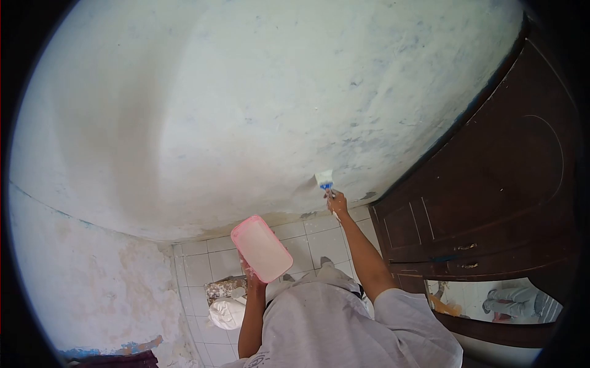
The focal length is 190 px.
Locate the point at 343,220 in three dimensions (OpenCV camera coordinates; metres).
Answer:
(0.143, 0.097, 0.594)

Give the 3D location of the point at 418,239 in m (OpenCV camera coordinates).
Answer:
(0.701, 0.287, 0.924)

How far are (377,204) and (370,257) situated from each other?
109.2 centimetres

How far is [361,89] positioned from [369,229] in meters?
1.413

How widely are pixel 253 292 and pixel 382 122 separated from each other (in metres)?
0.632

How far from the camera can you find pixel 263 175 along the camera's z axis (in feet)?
2.145

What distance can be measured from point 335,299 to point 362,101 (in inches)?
19.52

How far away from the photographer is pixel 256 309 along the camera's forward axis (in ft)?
1.493

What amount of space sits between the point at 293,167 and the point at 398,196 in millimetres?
838

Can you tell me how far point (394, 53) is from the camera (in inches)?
10.35

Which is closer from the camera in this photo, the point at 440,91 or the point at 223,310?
the point at 440,91

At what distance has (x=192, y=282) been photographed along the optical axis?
1.419 m

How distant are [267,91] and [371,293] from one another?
0.486 metres

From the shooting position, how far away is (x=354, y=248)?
0.517 meters

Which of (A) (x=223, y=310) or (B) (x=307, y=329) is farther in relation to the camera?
(A) (x=223, y=310)

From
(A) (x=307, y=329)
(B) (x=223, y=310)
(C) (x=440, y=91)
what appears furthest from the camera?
(B) (x=223, y=310)

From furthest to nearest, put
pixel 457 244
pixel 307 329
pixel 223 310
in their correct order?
pixel 223 310
pixel 457 244
pixel 307 329

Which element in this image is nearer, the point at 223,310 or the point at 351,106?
the point at 351,106

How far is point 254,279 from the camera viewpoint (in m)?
0.506

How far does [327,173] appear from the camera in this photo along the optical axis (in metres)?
0.733

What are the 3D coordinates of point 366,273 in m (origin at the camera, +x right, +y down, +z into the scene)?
(0.170, 0.209, 0.426)

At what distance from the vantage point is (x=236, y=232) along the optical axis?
536 mm

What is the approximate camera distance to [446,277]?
68.6 centimetres
